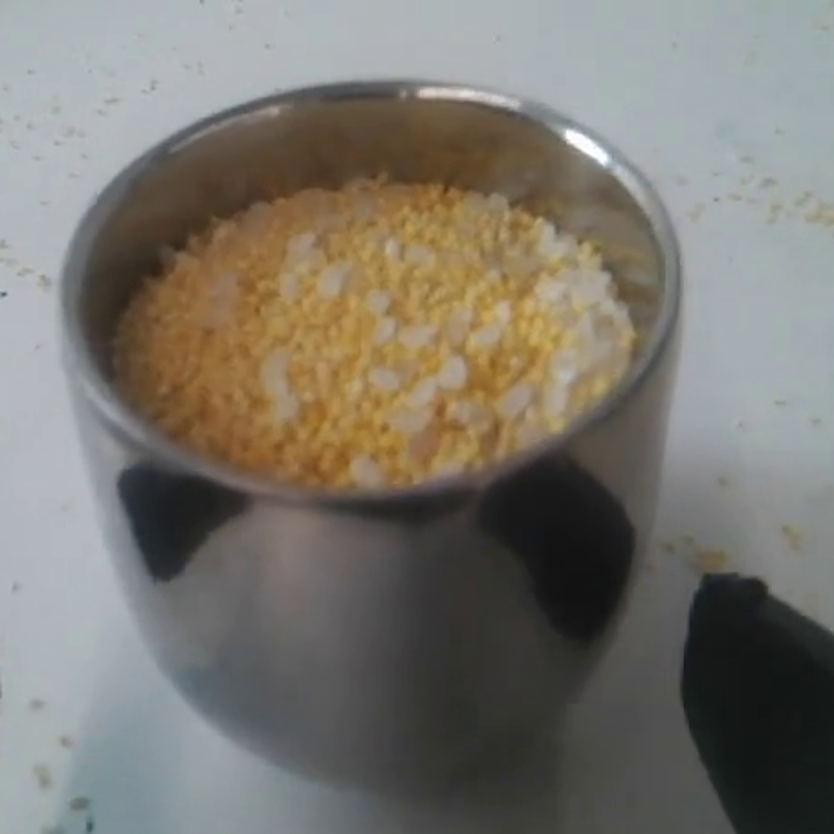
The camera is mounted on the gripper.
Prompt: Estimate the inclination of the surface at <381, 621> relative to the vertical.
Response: 6 degrees

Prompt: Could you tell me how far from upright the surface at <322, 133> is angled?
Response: 22 degrees

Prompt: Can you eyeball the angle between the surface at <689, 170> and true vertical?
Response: 90 degrees

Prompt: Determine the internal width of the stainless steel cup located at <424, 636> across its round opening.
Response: 6.4 cm

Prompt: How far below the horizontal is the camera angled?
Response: 49 degrees

